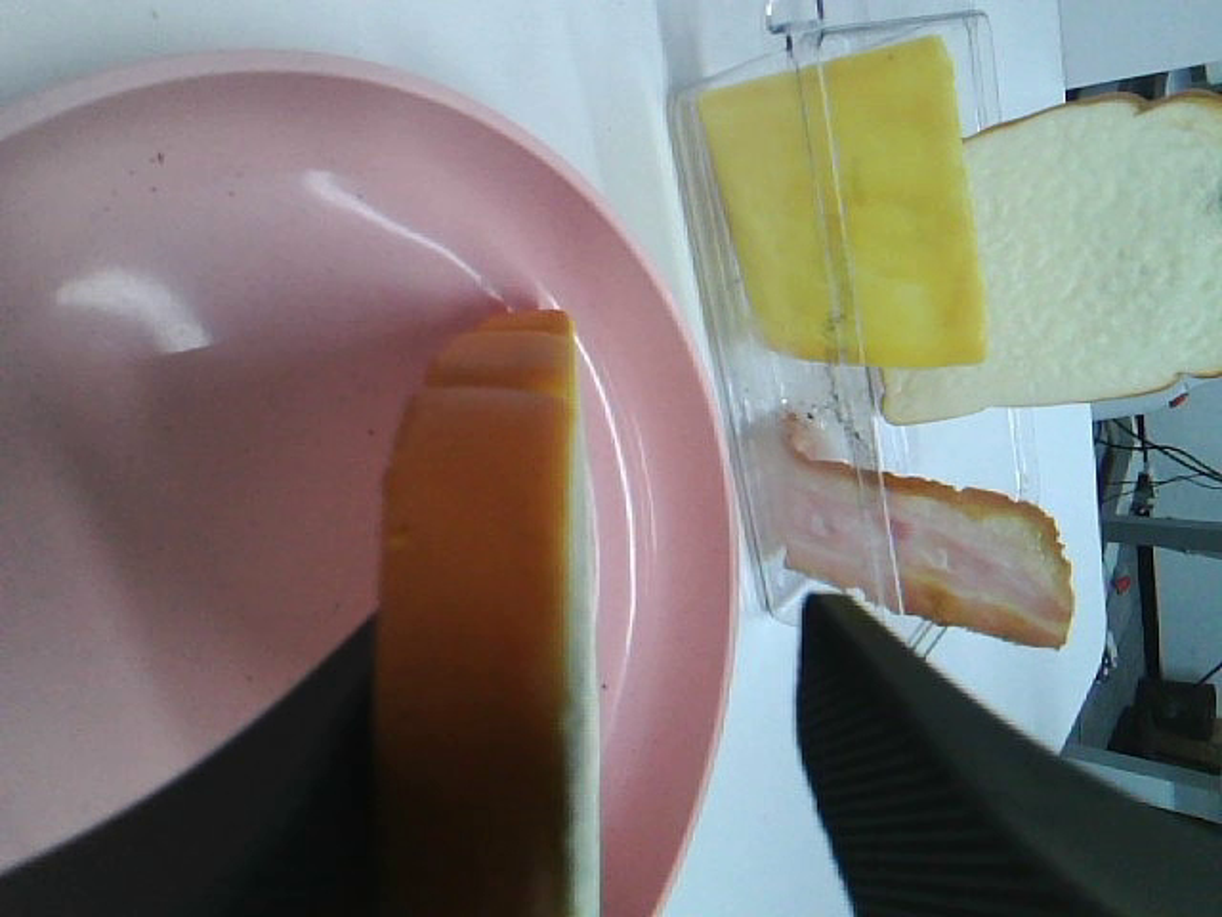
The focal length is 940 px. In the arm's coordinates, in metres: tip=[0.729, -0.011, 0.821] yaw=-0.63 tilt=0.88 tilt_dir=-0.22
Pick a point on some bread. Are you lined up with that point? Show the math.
Bread: pixel (1096, 195)
Going straight down, the gripper lands at: (259, 566)
Gap right in the picture ≈ 0.257 m
Gap up in the picture ≈ 0.098 m
Picture right, in the arm's axes = (cos(yaw), sin(yaw)) = (cos(-0.63), sin(-0.63)) = (0.808, -0.589)
Picture up, in the arm's axes = (-sin(yaw), cos(yaw)) = (0.589, 0.808)
Move = gap right × picture right + gap up × picture up = 0.257 × (0.808, -0.589) + 0.098 × (0.589, 0.808) = (0.265, -0.072) m
Target = tip + move = (0.729, -0.011) + (0.265, -0.072) = (0.994, -0.083) m
Distance to move = √(0.265² + (-0.072)²) = 0.275 m
Lined up (within 0.02 m)? 0.275 ≥ 0.02, so no
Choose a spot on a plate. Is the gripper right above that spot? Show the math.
Plate: pixel (249, 239)
Going straight down, the gripper lands at: (259, 566)
Gap right in the picture ≈ -0.003 m
Gap up in the picture ≈ 0.060 m
Picture right, in the arm's axes = (cos(yaw), sin(yaw)) = (cos(-0.63), sin(-0.63)) = (0.808, -0.589)
Picture up, in the arm's axes = (-sin(yaw), cos(yaw)) = (0.589, 0.808)
Move = gap right × picture right + gap up × picture up = -0.003 × (0.808, -0.589) + 0.060 × (0.589, 0.808) = (0.033, 0.050) m
Target = tip + move = (0.729, -0.011) + (0.033, 0.050) = (0.762, 0.039) m
Distance to move = √(0.033² + 0.050²) = 0.060 m
Lined up (within 0.02 m)? 0.060 ≥ 0.02, so no
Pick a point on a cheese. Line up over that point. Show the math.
Cheese: pixel (871, 281)
Going straight down, the gripper lands at: (259, 566)
Gap right in the picture ≈ 0.146 m
Gap up in the picture ≈ 0.062 m
Picture right, in the arm's axes = (cos(yaw), sin(yaw)) = (cos(-0.63), sin(-0.63)) = (0.808, -0.589)
Picture up, in the arm's axes = (-sin(yaw), cos(yaw)) = (0.589, 0.808)
Move = gap right × picture right + gap up × picture up = 0.146 × (0.808, -0.589) + 0.062 × (0.589, 0.808) = (0.154, -0.036) m
Target = tip + move = (0.729, -0.011) + (0.154, -0.036) = (0.883, -0.047) m
Distance to move = √(0.154² + (-0.036)²) = 0.158 m
Lined up already (within 0.02 m)? 0.158 ≥ 0.02, so no
